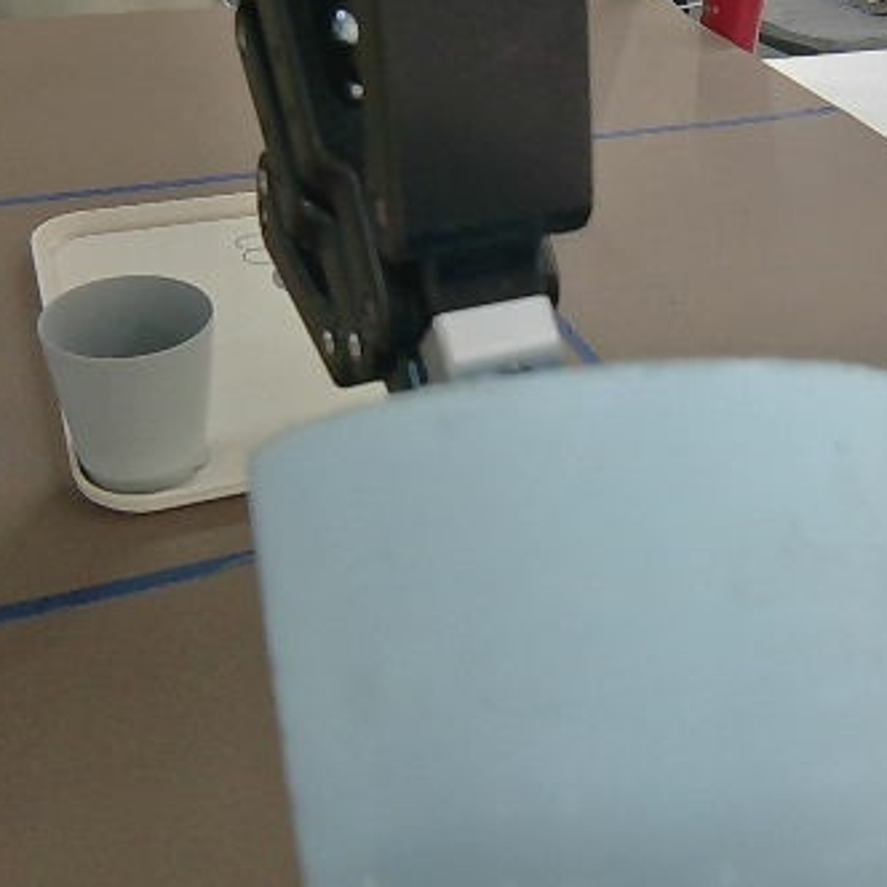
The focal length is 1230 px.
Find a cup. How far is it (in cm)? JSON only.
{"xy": [137, 404], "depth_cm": 55.4}
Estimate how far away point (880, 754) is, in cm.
13.3
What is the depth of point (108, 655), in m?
0.502
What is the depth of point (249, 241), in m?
0.812
